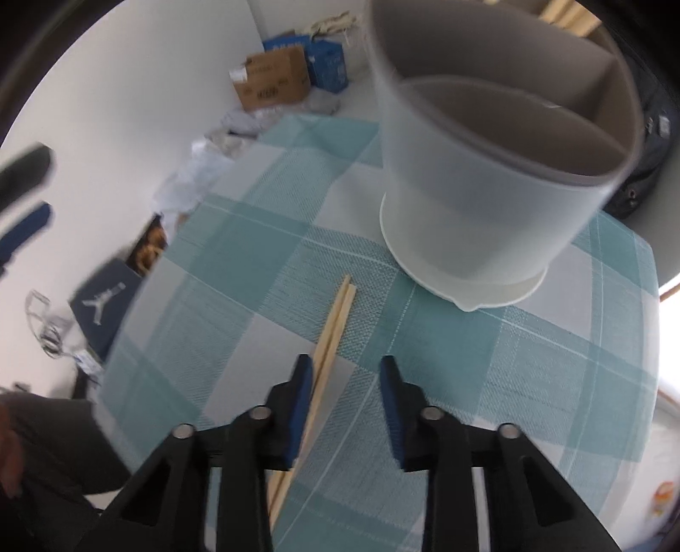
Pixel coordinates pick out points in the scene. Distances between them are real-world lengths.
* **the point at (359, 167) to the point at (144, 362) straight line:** 22.0cm
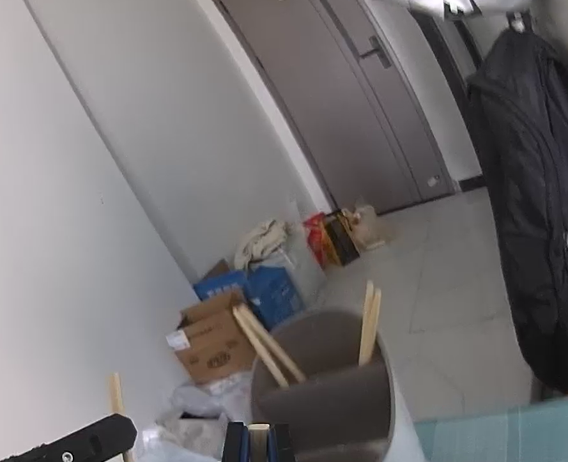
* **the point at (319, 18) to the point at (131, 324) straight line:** 204.4cm
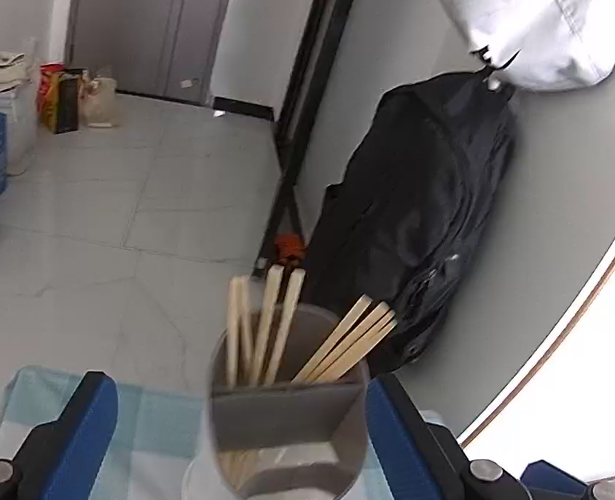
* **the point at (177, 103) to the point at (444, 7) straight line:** 212.0cm
